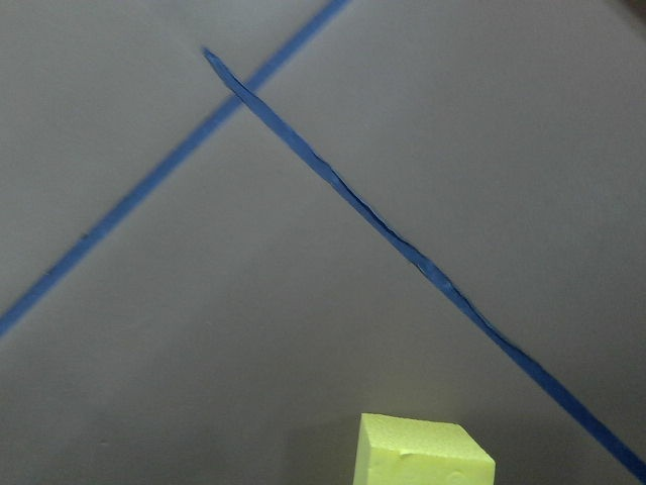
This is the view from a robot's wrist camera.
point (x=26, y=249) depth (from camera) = 29.0 cm
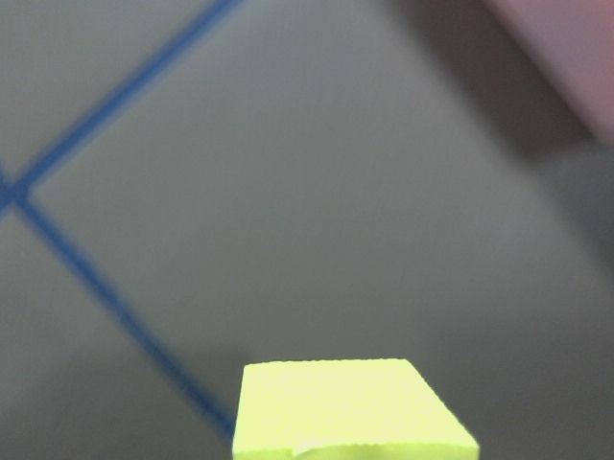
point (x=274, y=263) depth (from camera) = 24.5 cm
